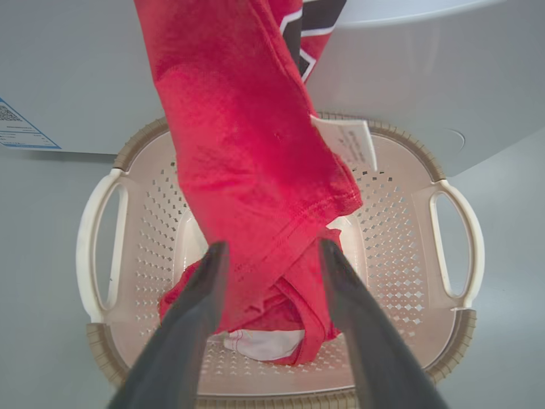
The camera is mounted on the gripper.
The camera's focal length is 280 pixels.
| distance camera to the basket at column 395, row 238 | 26.0 cm |
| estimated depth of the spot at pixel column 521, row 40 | 17.1 cm |
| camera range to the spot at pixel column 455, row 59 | 19.0 cm |
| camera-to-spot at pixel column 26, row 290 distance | 29.0 cm |
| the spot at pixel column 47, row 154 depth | 33.2 cm |
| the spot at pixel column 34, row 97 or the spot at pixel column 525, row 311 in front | the spot at pixel column 34, row 97 |
